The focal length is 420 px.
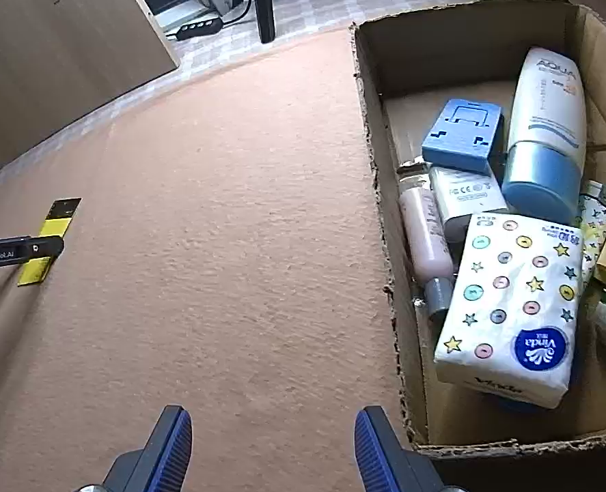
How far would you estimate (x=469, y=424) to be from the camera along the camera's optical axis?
16.9 centimetres

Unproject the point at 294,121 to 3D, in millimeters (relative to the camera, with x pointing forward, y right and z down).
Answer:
(320, -5, -98)

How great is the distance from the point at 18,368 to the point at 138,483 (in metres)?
0.311

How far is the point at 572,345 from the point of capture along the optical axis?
0.130 meters

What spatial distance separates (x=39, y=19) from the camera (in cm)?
37.6

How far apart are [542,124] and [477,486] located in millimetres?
188

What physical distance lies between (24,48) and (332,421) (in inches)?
21.11

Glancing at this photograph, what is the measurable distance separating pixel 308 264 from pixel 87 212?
0.239 m

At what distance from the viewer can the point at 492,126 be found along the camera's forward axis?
22.6 cm

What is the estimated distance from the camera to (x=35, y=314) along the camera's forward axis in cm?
31.8

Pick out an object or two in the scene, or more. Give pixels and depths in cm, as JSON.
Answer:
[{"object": "tissue pack", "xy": [509, 312], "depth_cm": 14.4}, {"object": "cardboard box", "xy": [475, 19], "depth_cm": 24.0}, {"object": "blue block", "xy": [464, 135], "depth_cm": 22.2}]

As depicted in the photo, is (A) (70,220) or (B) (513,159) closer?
(B) (513,159)

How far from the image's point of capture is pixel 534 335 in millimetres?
135

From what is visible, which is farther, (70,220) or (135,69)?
(135,69)

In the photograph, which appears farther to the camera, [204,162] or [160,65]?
[160,65]

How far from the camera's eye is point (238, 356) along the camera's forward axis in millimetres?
231

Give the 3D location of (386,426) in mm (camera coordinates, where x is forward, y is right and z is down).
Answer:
(99, 22, 46)

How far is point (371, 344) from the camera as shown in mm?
210
